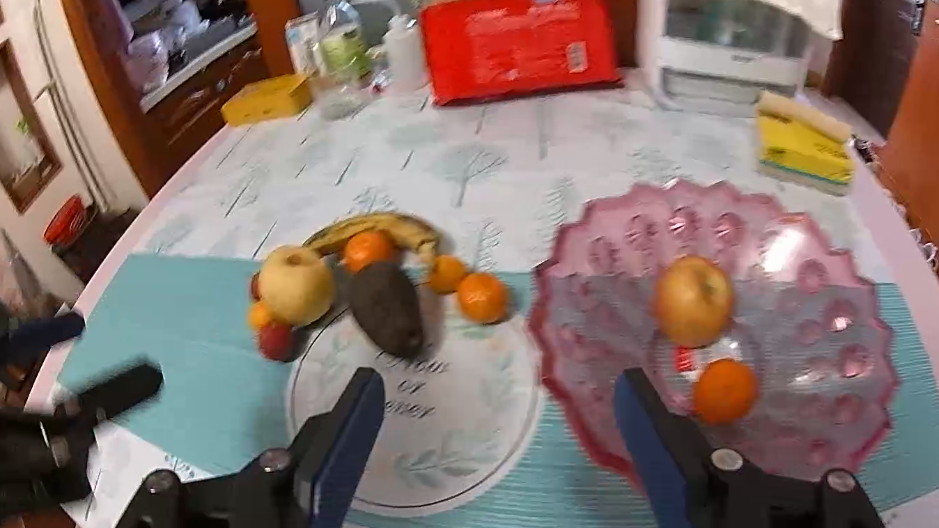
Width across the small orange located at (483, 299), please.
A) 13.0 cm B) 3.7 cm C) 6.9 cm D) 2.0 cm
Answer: B)
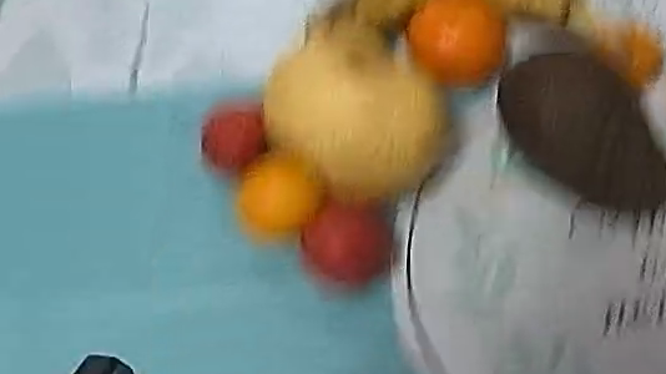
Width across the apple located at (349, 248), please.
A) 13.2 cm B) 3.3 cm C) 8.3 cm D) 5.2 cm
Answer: B)
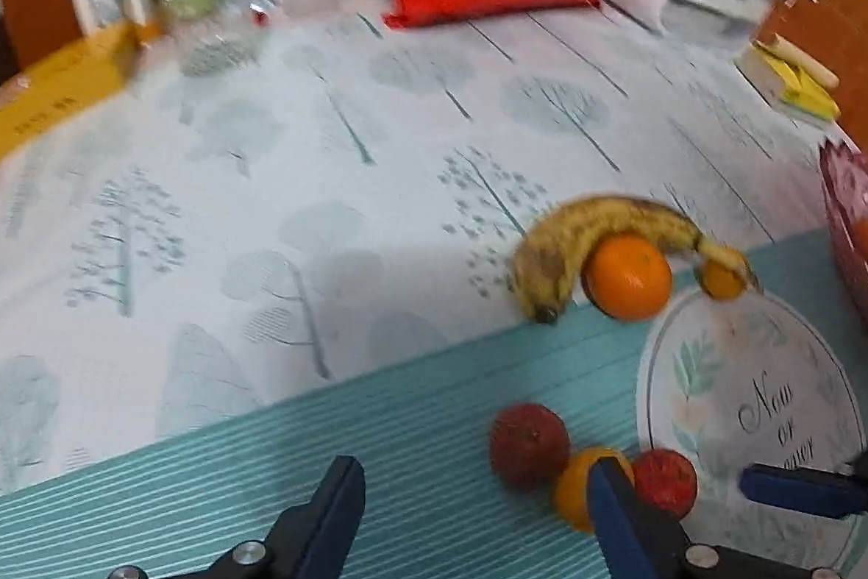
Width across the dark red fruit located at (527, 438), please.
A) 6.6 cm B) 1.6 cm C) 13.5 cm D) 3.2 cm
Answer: D)
